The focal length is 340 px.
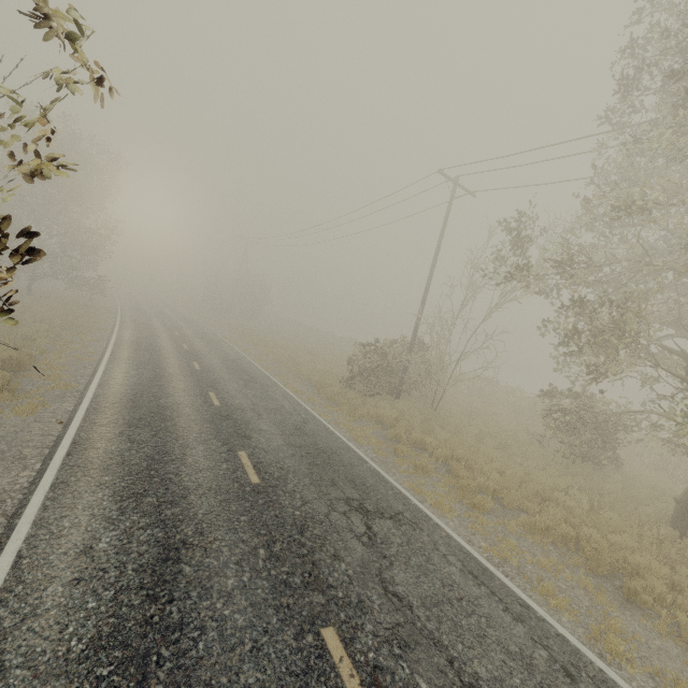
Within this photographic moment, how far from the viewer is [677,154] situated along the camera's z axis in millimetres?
8758

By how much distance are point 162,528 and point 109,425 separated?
15.0 feet

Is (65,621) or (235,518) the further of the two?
(235,518)

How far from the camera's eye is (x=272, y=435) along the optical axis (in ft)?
33.0

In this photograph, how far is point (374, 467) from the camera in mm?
9680

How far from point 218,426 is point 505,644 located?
26.3 feet

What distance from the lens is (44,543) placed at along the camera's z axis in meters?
4.86

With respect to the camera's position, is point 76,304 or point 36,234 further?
point 76,304

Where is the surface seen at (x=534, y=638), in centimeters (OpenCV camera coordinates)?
(276, 425, 497)

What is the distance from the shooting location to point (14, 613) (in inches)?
152

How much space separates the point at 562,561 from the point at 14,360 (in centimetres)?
1672

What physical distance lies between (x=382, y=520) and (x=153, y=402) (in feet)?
26.1

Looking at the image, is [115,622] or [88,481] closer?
[115,622]

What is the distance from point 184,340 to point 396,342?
13.8 m

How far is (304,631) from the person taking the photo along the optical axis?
425 cm

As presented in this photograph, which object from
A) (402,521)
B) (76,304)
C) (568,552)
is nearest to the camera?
(402,521)

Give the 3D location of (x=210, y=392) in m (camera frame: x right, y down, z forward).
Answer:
(-4.98, 1.82, 12.80)

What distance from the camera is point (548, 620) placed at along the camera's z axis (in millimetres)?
5402

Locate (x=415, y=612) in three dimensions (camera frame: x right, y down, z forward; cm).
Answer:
(102, 382, 490)

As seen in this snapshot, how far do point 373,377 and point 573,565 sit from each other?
1178 cm

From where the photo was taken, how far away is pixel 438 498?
898 centimetres

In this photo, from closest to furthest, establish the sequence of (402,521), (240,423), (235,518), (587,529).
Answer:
(235,518), (402,521), (587,529), (240,423)

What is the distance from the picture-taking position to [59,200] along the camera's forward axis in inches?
1002
